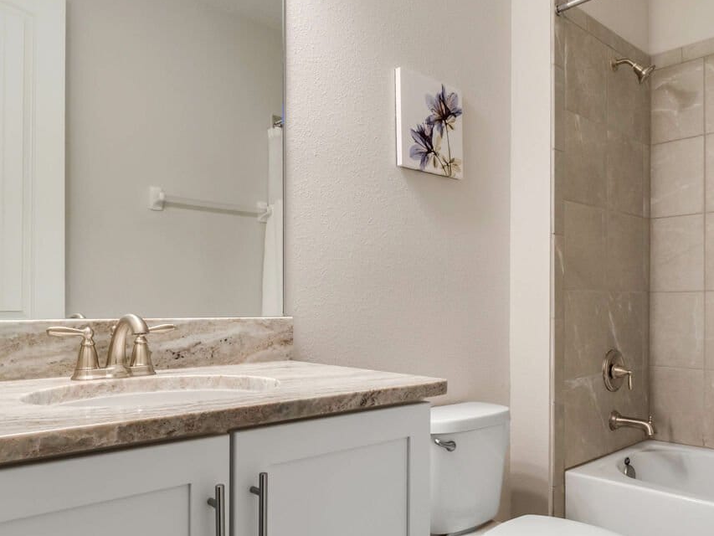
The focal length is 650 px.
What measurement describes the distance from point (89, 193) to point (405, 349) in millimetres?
966

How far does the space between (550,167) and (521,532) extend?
1.21m

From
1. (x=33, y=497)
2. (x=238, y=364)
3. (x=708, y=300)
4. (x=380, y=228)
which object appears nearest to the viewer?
(x=33, y=497)

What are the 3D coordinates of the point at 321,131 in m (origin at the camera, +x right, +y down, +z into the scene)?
(-0.09, -0.36, 1.75)

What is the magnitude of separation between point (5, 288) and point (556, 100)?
1.78 meters

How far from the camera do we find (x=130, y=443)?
0.84 meters

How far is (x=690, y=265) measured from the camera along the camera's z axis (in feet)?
8.51

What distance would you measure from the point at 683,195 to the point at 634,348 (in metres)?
0.67

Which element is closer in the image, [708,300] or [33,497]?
[33,497]

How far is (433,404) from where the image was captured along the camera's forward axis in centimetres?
196

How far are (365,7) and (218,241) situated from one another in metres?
0.83

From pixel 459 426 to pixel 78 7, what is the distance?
52.1 inches

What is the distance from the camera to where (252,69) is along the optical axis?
5.34ft

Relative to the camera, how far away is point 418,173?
1987 mm

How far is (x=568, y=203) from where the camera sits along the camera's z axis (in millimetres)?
2277

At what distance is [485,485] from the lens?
5.91ft

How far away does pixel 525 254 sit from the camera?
7.47 feet

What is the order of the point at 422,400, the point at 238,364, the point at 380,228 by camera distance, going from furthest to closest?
the point at 380,228 > the point at 238,364 > the point at 422,400

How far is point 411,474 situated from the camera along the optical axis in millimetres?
1169

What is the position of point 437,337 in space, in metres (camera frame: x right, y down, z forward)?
(0.26, 0.22, 2.02)

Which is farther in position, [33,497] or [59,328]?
[59,328]

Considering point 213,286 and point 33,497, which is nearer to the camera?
point 33,497

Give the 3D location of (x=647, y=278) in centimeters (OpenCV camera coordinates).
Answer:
(126, 5, 272)
